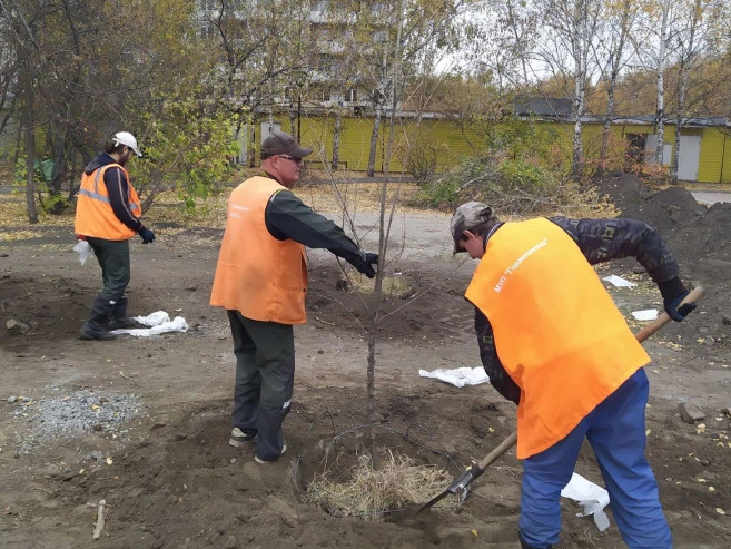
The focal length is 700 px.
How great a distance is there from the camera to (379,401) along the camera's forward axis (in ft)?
15.1

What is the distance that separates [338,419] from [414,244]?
7687 mm

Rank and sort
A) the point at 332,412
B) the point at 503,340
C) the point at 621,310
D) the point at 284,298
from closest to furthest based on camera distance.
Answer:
the point at 503,340 < the point at 284,298 < the point at 332,412 < the point at 621,310

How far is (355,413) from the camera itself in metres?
4.38

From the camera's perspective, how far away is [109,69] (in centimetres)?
1276

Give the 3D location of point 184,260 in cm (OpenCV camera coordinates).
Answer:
(-248, -20, 952)

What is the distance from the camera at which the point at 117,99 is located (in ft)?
40.3

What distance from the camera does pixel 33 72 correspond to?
11.5m

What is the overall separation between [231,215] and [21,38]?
9807mm

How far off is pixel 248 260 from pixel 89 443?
1.38 meters

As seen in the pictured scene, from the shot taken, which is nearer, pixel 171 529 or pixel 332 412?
pixel 171 529

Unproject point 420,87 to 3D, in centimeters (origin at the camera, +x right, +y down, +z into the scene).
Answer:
(29, -101, 383)

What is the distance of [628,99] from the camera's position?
36.7 meters

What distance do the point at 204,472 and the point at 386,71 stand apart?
627 inches

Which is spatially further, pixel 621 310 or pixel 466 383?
pixel 621 310

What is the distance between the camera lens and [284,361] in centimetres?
362

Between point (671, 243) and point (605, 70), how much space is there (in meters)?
14.3

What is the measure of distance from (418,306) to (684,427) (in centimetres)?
336

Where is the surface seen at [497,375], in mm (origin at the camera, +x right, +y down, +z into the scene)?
(520, 398, 2784)

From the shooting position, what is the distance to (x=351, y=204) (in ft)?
55.2

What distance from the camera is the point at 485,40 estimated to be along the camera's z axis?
2321 cm

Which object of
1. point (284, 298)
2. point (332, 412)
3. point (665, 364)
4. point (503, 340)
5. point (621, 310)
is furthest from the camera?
point (621, 310)

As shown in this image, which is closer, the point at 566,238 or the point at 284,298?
the point at 566,238
